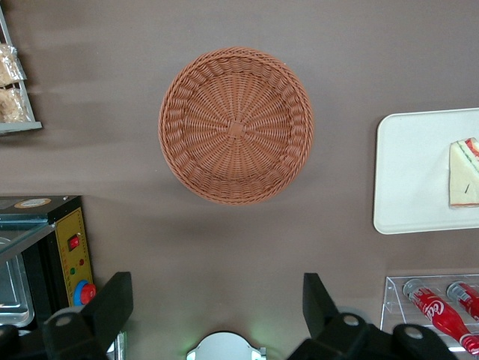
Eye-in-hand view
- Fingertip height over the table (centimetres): 46.7
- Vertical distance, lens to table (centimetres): 61.2
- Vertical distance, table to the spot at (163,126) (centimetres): 5.6
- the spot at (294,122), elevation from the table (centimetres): 2.7
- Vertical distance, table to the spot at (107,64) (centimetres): 0.0
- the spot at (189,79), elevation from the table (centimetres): 4.3
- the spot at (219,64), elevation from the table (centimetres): 3.9
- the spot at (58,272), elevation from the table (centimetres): 12.2
